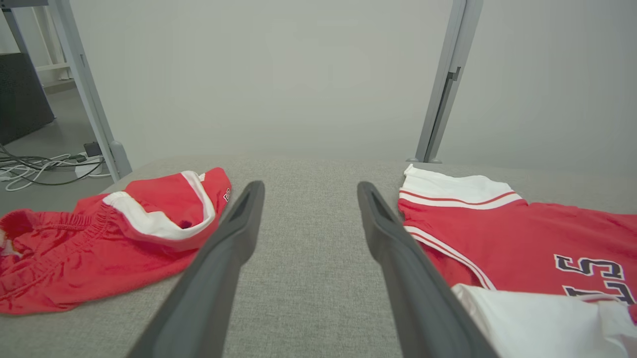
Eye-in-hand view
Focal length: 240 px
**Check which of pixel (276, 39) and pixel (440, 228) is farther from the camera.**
pixel (276, 39)

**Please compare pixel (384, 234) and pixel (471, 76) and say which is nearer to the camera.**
pixel (384, 234)

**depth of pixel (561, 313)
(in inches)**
6.5 inches

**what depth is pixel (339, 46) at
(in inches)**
24.4 inches

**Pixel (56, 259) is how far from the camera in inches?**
8.2 inches

